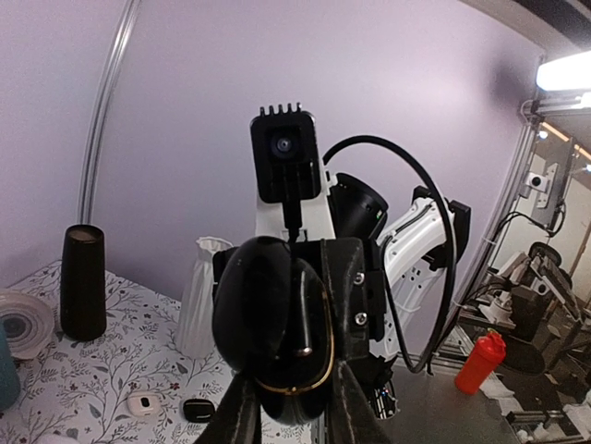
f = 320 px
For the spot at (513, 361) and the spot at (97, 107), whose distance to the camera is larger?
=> The spot at (513, 361).
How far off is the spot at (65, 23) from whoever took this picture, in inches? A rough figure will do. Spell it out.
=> Seventeen inches.
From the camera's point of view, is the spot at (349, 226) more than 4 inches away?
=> Yes.
